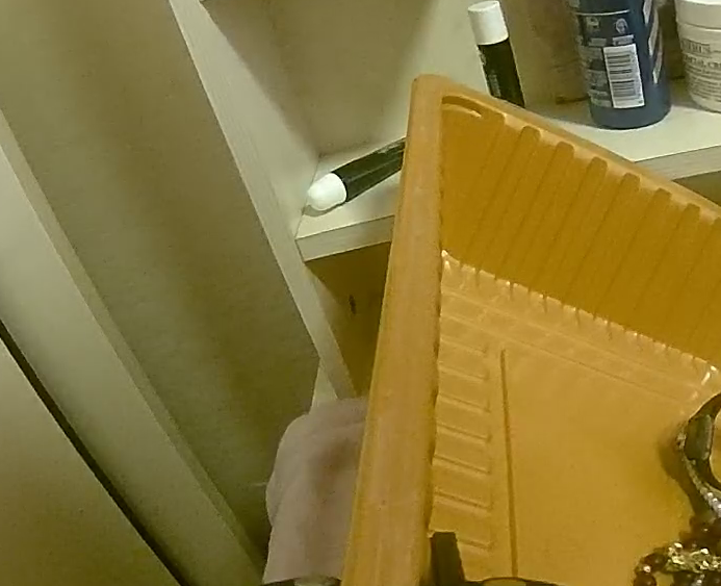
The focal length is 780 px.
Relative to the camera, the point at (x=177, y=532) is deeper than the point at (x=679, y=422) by 27.8cm.
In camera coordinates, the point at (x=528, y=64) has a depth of 37.2cm.
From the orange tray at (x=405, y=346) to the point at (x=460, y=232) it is 15.0cm.
